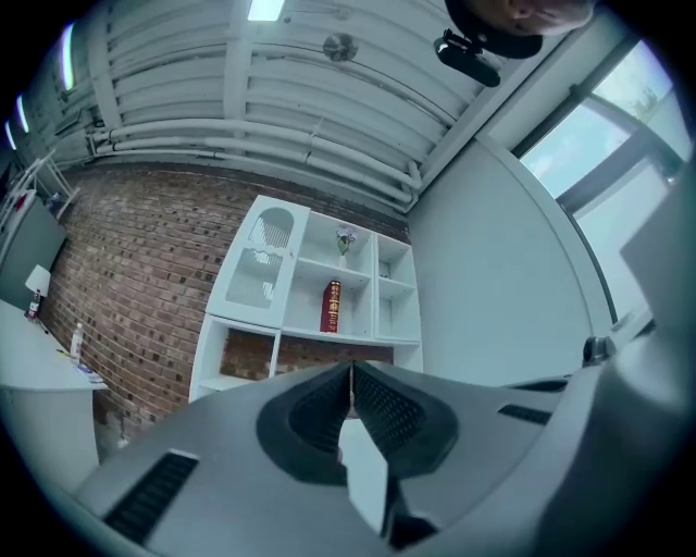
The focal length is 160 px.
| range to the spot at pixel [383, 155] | 1.3m |
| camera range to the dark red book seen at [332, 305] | 0.8m |
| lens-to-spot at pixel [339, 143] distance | 1.2m |
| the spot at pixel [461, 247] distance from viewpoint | 1.0m |
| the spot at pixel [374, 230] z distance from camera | 1.5m |
